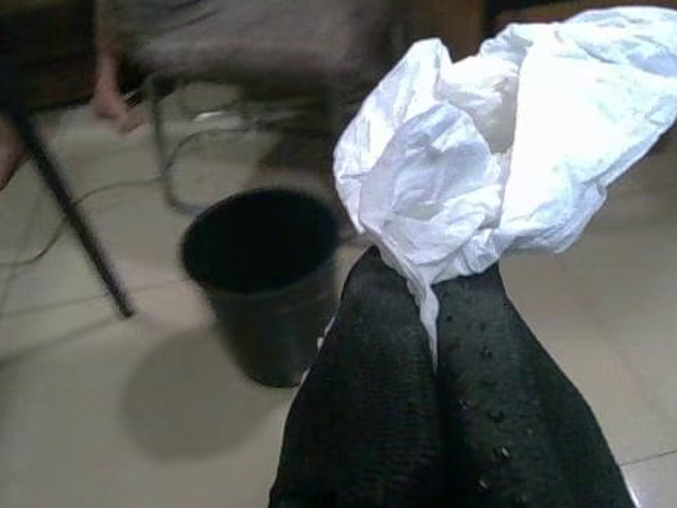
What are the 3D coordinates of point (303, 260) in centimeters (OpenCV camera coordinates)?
(-6.1, 1.1, 105.4)

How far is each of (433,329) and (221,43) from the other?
3.435 feet

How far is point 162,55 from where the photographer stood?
1.06m

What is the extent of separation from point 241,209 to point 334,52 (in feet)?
0.98

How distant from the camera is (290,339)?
912mm

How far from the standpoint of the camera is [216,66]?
102.8 centimetres

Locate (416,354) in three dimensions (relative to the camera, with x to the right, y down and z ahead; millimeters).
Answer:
(8, 11, 64)

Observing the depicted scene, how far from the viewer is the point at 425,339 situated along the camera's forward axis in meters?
0.07

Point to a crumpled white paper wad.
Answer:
(525, 137)

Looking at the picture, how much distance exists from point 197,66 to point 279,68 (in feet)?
0.54

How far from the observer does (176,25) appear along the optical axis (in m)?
1.10

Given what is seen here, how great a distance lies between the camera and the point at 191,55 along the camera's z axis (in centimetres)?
103.8

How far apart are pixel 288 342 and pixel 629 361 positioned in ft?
1.80

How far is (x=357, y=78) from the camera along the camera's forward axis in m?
1.00

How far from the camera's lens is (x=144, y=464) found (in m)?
0.94
